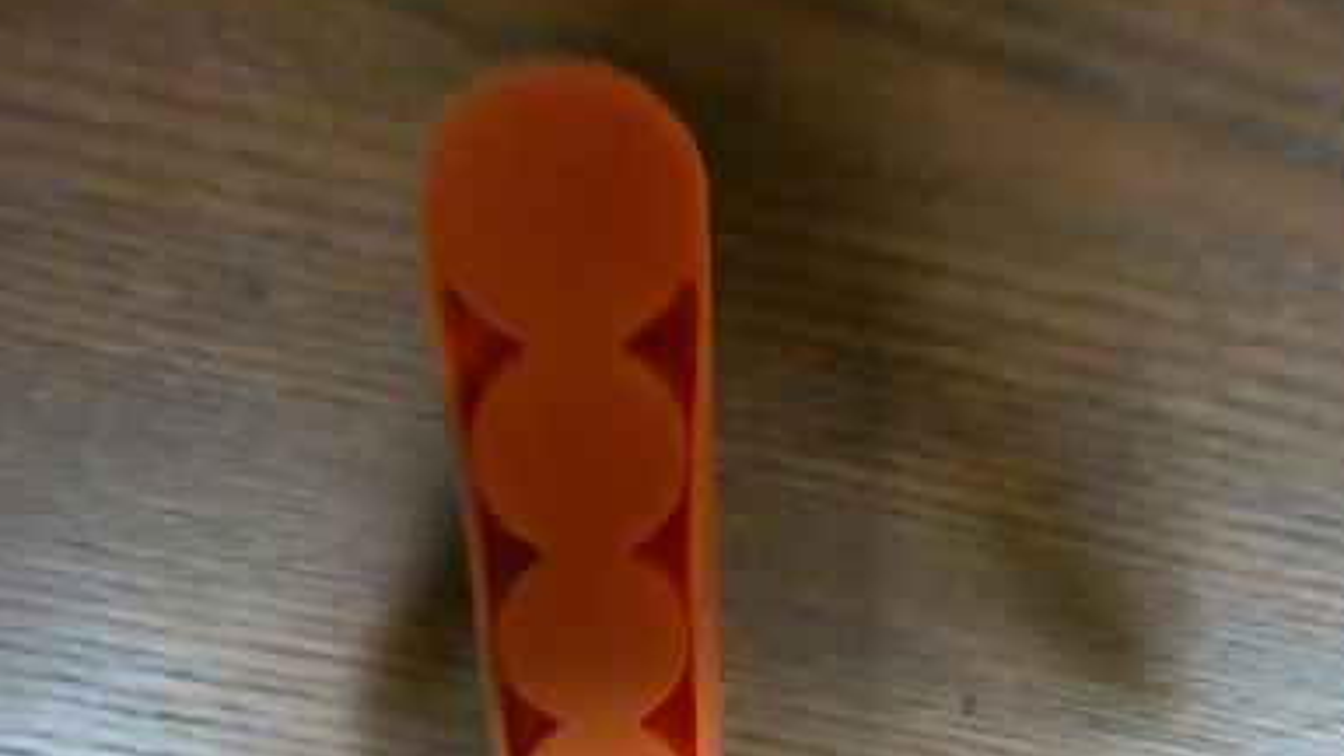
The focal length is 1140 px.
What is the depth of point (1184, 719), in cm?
11.0
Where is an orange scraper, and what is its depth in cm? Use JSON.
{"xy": [565, 215], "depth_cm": 7.0}
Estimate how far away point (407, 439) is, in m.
0.100
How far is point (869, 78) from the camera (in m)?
0.091
